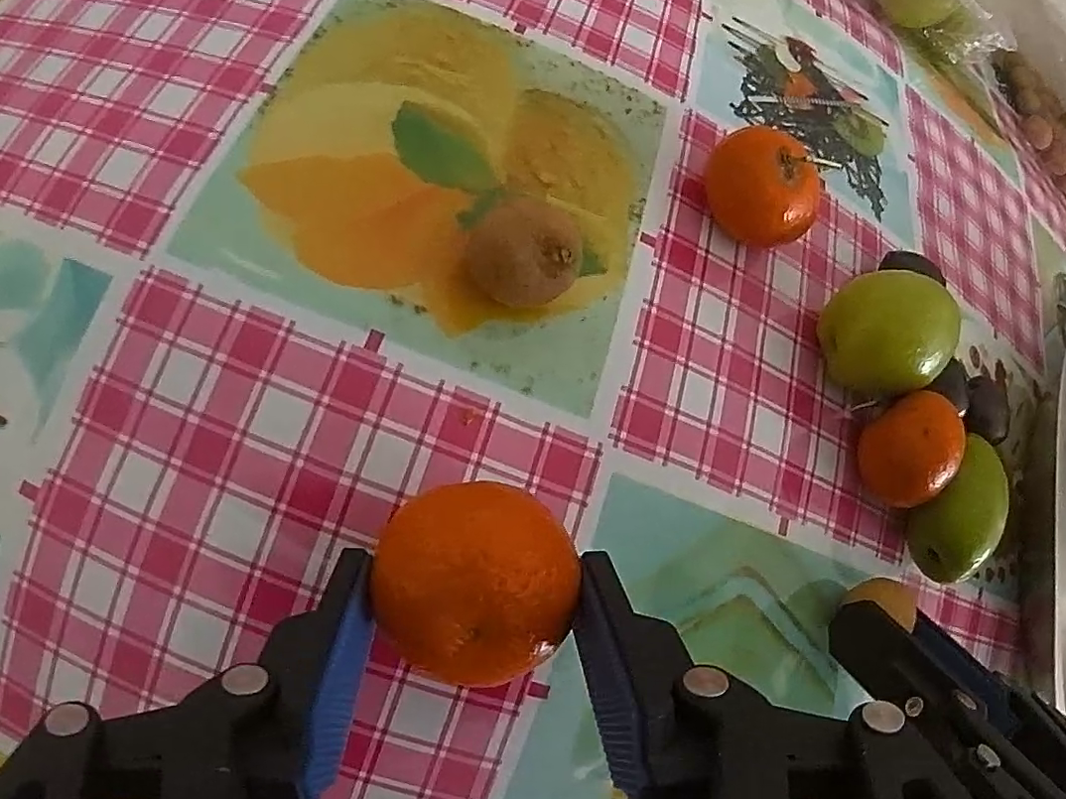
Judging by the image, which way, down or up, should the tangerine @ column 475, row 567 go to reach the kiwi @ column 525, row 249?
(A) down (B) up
(B) up
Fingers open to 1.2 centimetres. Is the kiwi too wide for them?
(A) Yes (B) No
(A) Yes
